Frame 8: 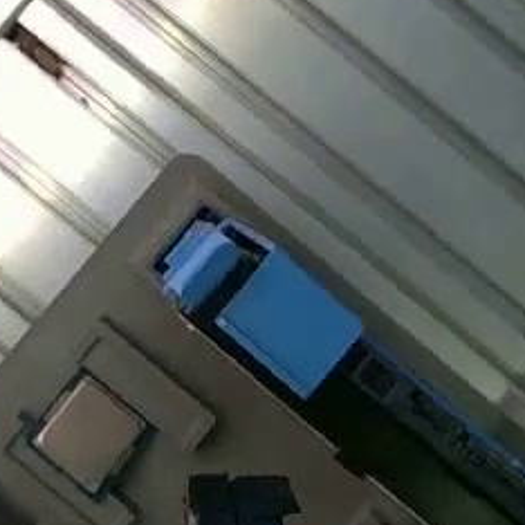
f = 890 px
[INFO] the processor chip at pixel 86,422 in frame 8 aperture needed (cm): 3.3
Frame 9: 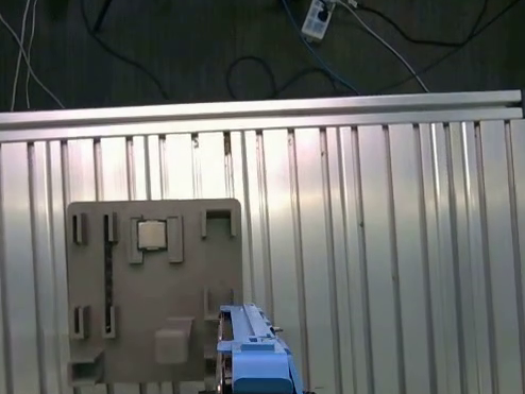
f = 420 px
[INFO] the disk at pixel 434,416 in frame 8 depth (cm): 19.6
